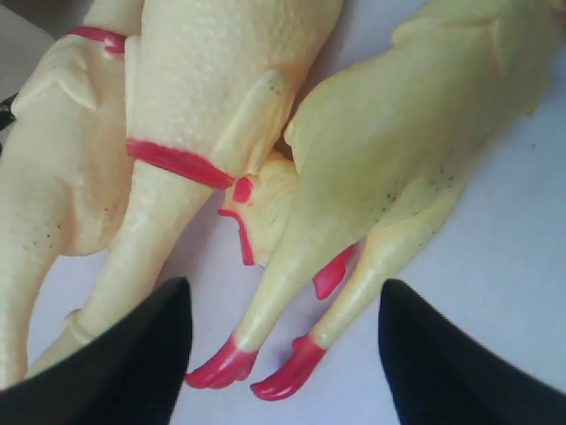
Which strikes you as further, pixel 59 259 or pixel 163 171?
pixel 59 259

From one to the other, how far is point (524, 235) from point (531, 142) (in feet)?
0.145

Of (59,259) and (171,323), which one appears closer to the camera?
(171,323)

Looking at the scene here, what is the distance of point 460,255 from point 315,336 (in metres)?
0.081

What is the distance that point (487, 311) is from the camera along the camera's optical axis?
0.674ft

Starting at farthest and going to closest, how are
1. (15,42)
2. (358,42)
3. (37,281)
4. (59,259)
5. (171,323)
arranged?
(59,259) > (15,42) > (358,42) > (37,281) > (171,323)

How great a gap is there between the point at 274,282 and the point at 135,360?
3.75 inches

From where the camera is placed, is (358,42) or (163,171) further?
(358,42)

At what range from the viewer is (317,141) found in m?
0.170

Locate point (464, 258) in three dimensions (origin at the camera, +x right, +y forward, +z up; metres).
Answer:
(0.088, 0.212, -0.032)

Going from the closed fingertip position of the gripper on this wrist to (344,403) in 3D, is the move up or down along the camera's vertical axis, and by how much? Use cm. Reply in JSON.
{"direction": "down", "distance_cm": 7.5}

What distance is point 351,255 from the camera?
22.9 cm

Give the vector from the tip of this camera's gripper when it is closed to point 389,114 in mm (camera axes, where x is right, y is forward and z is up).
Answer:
(36, 35, 59)

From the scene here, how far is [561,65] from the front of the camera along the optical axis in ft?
0.682

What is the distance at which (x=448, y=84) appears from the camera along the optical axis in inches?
5.94

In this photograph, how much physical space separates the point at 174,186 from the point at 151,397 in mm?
118

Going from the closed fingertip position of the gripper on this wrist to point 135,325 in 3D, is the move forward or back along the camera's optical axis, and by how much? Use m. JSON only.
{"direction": "back", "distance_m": 0.031}

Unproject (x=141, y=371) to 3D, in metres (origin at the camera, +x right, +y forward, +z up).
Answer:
(-0.026, 0.082, -0.033)

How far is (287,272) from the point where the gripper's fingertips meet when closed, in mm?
50

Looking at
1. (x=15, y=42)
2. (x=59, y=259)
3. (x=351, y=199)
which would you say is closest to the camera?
(x=351, y=199)

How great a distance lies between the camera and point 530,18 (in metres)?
0.152

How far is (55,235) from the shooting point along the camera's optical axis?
21.6cm

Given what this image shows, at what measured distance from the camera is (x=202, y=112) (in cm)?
19.0

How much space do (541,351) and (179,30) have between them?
211 mm

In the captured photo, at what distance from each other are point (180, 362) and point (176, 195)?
0.101 meters

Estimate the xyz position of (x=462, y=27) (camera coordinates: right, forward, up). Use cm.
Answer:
(6.1, 14.9, 5.6)

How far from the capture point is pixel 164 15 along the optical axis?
0.189m
